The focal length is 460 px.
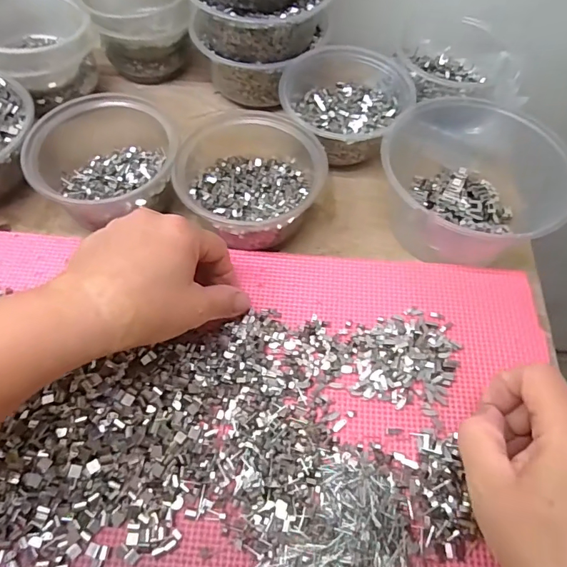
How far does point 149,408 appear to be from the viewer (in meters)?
0.28

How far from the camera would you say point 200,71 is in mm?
512

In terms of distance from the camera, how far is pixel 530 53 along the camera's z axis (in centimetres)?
95.3

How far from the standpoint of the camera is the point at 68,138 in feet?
1.29

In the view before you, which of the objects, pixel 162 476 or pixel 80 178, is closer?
pixel 162 476

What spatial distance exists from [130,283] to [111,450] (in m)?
0.10

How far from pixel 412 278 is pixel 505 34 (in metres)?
0.88

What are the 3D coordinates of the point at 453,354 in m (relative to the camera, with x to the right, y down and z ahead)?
(0.117, 0.049, 0.318)

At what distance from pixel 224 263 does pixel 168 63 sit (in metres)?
0.27

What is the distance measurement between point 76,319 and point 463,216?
1.023 ft

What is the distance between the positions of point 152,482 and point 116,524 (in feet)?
0.09

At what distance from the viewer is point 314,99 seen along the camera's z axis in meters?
0.43

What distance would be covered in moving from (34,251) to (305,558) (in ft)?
0.95

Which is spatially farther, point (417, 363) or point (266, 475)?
point (417, 363)

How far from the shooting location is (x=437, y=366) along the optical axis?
309 millimetres

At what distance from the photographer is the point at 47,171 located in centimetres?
38.3

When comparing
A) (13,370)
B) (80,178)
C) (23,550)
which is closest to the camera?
(13,370)

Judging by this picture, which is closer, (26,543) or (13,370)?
(13,370)

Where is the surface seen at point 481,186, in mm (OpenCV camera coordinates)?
(175, -86, 406)

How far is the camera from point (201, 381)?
30.2 cm

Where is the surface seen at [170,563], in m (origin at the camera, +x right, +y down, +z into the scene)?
(-0.062, 0.153, 0.250)

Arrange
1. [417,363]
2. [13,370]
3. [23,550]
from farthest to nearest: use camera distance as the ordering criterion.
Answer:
[417,363] → [23,550] → [13,370]

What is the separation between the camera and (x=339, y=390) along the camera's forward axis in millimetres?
304
